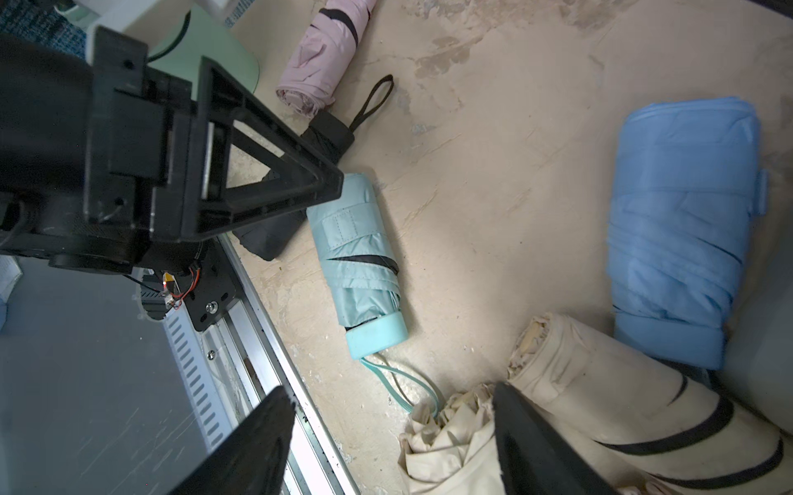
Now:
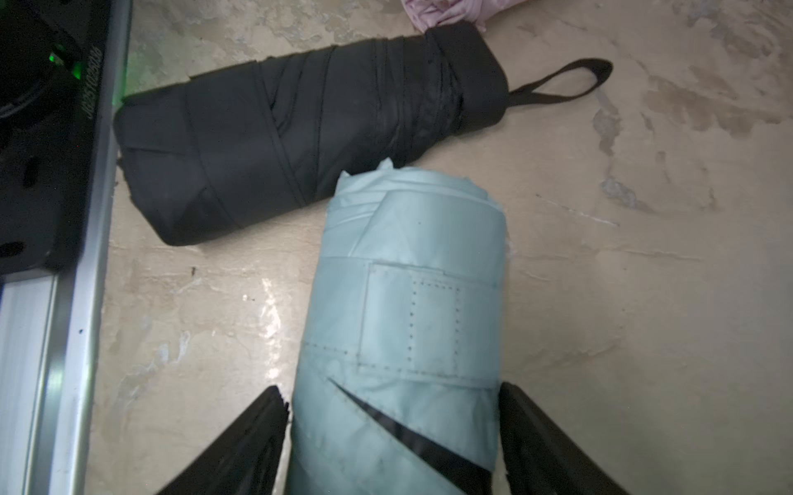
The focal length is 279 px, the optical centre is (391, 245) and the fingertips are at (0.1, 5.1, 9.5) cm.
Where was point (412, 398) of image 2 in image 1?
[349, 248]
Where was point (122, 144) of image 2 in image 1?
[238, 237]
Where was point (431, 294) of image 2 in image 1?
[342, 217]
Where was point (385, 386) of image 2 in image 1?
[341, 249]
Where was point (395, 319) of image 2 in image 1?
[335, 231]
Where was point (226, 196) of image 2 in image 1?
[275, 233]
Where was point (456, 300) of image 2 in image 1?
[349, 214]
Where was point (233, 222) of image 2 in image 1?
[283, 240]
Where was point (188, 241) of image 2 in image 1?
[273, 255]
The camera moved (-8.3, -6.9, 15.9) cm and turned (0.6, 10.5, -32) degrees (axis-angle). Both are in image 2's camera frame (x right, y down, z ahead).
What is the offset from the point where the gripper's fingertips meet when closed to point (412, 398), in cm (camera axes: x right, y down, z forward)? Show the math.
In image 1: (349, 248)
Lens distortion: small
With the camera's turn undone = (349, 248) rotated by (-0.6, -10.5, 32) degrees = (302, 213)
Shift in y = 213 − 398 = -185 px
Pixels from centre = 213 − 245 = -32 px
Depth = (focal length × move down − pixels from centre × move ahead) ÷ shift = (279 × (-6.9) − (-32) × 15.9) ÷ (-185) = (-1925.1 − (-508.8)) ÷ (-185) = -1416.3 ÷ (-185) = 7.7 cm
Right of the camera ≈ 0.6 cm
Down from the camera ≈ 3.9 cm
From the fingertips = (right, down, depth) − fingertips = (0.6, 3.9, 7.7) − (0.1, 5.1, 9.5) = (0.5, -1.2, -1.8) cm
Would closing now pinch that exact spot? no
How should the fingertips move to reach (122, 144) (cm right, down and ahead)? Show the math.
In image 1: (238, 237)
Lens distortion: small
With the camera's turn undone = (238, 237) rotated by (-0.6, -10.5, 32) degrees = (198, 134)
Shift in x = 198 − 122 = 76 px
Pixels from centre = 198 − 391 = -193 px
Depth = (focal length × move right − pixels from centre × move ahead) ÷ shift = (279 × (-8.3) − (-193) × 15.9) ÷ 76 = (-2315.7 − (-3068.7)) ÷ 76 = 753 ÷ 76 = 9.9 cm
Right of the camera ≈ -9.6 cm
Down from the camera ≈ -3.3 cm
From the fingertips = (right, down, depth) − fingertips = (-9.6, -3.3, 9.9) − (0.1, 5.1, 9.5) = (-9.7, -8.4, 0.4) cm
Would closing now pinch that exact spot? no
